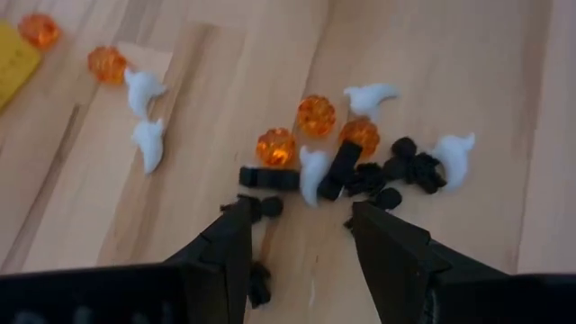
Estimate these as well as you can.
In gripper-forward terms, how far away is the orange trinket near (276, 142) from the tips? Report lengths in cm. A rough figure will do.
about 6 cm
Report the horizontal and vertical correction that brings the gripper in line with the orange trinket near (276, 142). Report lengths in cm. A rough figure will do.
left by 2 cm; up by 1 cm
